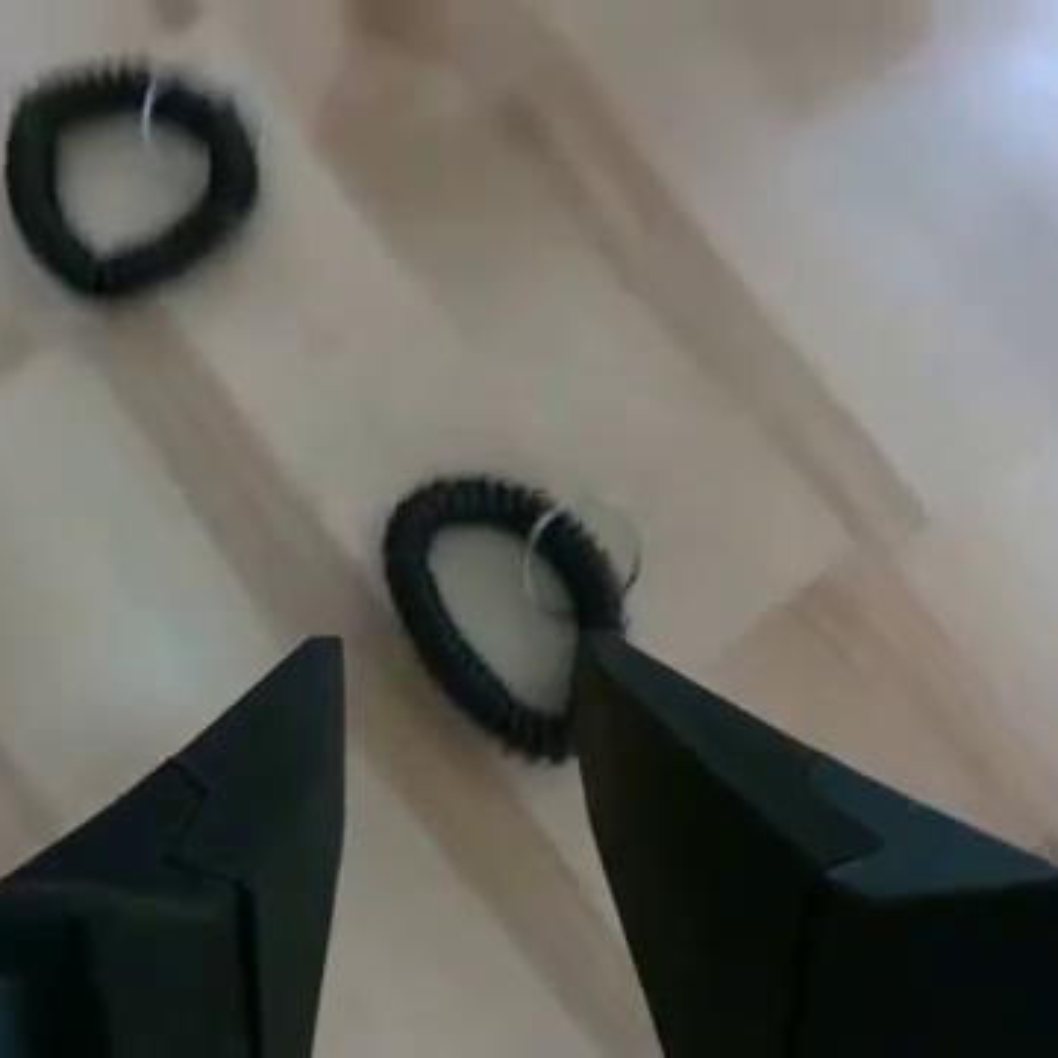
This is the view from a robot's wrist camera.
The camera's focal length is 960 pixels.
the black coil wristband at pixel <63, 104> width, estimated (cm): 5.0
